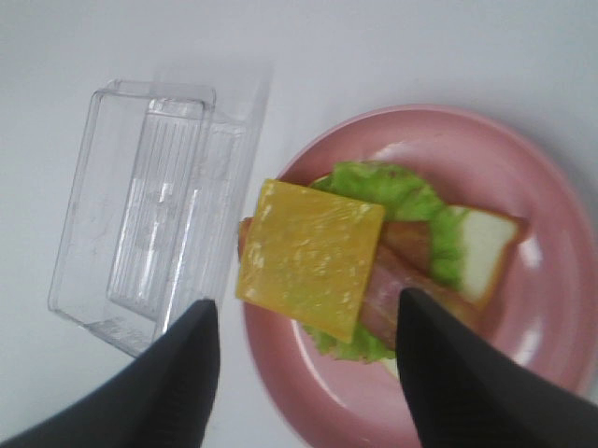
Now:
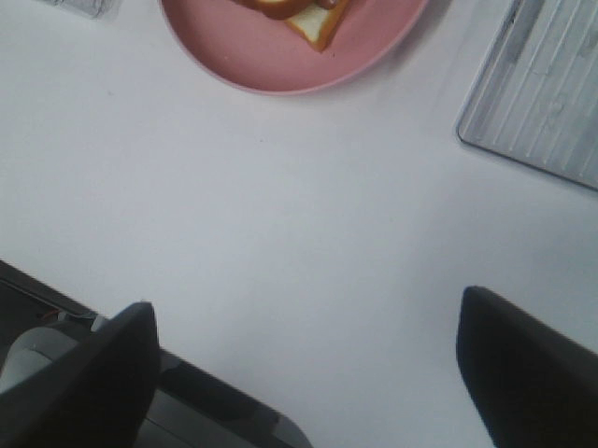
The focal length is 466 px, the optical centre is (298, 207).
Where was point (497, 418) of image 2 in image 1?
on the gripper
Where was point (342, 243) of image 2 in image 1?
out of view
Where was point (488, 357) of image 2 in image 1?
on the gripper
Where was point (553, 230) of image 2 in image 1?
out of view
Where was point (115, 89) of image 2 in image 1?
[223, 423]
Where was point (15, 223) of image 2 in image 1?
out of view
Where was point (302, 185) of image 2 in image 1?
out of view
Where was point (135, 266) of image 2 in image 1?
out of view
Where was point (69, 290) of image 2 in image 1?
out of view
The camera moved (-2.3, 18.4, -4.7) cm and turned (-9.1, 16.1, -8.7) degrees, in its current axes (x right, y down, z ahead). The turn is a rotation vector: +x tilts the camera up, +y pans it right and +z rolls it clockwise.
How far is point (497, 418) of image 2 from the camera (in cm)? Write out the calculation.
In image 1: it moves with the camera, so can't triangulate
Estimated depth ≈ 10.0 cm
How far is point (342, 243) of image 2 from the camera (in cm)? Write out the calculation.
In image 1: out of view, so can't triangulate
Estimated depth ≈ 33.5 cm
